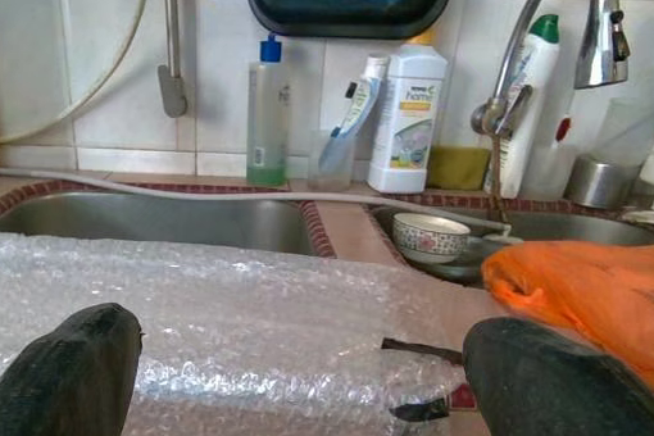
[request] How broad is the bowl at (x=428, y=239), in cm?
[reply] 9.2 centimeters
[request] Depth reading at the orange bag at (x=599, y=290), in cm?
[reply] 39.1 centimeters
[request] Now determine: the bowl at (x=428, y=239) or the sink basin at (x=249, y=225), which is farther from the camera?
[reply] the sink basin
